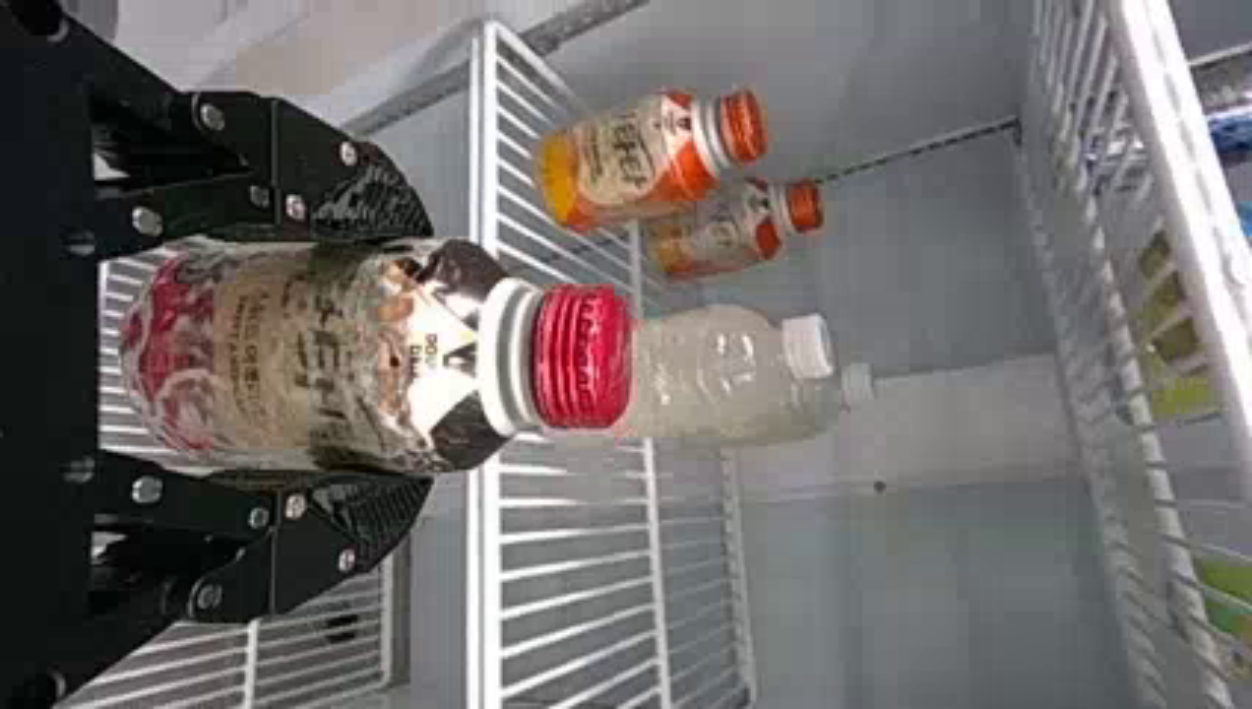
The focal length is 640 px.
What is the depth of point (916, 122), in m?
0.522
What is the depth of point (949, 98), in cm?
49.5
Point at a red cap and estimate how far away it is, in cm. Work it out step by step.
Location: (580, 355)
Endpoints: (581, 288), (581, 426)
Apparent size = 426 - 288 = 138 px
Real size: about 3.6 cm
Distance from the camera = focal length * real size / apparent size = 640 * 3.6 / 138 = 16.7 cm
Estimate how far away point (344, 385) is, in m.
0.156
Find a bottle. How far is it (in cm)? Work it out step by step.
Location: (636, 161)
Endpoints: (543, 197), (764, 113)
Apparent size = sqrt((764 - 543)^2 + (197 - 113)^2) = 236 px
Real size: about 13.4 cm
Distance from the camera = focal length * real size / apparent size = 640 * 13.4 / 236 = 36.3 cm
